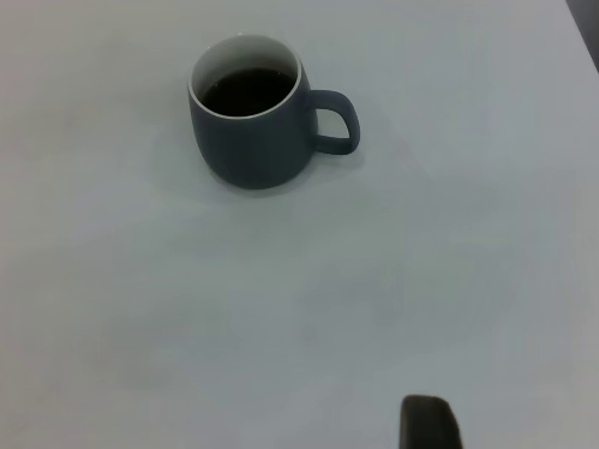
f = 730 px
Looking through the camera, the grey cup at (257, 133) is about 51.2 cm away.
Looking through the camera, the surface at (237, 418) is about 47.6 cm away.
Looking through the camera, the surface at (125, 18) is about 67.5 cm away.
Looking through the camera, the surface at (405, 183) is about 56.5 cm away.
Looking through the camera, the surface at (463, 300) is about 51.1 cm away.
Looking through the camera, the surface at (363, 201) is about 55.9 cm away.
